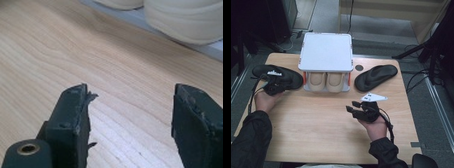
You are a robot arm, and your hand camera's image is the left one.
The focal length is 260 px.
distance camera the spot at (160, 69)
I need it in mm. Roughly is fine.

246

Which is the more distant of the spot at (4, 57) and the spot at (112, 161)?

spot at (4, 57)

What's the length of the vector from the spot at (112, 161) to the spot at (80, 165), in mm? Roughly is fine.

126

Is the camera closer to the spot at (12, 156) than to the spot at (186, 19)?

Yes

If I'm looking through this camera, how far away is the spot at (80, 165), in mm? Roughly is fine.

79

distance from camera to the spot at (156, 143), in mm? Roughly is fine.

201

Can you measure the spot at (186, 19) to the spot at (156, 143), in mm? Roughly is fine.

103

